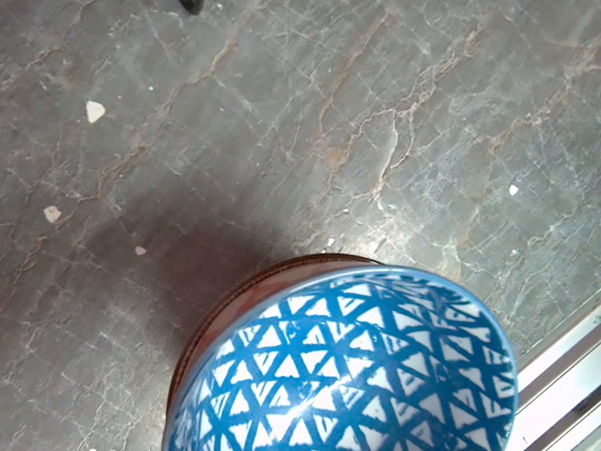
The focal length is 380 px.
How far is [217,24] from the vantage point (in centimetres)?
18.3

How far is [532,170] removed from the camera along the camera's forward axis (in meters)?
0.243

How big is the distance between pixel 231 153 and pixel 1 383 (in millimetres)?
153

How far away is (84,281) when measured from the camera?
16.4 centimetres

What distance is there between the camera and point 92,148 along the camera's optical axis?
16.4 centimetres

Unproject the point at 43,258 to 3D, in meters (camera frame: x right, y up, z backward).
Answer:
(-0.120, -0.014, -0.157)

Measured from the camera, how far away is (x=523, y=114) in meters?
0.239

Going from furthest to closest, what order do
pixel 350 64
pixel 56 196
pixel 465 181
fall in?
pixel 465 181
pixel 350 64
pixel 56 196

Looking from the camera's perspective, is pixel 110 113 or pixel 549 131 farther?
pixel 549 131

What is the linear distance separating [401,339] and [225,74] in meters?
0.134

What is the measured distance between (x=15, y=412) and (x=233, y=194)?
5.80 inches

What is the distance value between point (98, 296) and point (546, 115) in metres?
0.245

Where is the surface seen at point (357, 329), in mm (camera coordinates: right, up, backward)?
(22, -41, -168)

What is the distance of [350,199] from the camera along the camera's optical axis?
20.9 cm

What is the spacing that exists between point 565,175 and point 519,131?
1.42 inches

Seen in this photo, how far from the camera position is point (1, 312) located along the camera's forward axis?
0.151 metres

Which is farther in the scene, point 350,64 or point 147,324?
point 350,64

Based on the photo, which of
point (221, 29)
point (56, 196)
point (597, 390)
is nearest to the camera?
point (56, 196)

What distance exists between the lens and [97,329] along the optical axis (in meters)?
0.167

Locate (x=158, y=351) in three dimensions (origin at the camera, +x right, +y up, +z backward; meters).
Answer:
(-0.070, -0.059, -0.177)

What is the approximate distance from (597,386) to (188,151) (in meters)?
0.264

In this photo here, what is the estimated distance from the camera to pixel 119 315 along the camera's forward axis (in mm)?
170
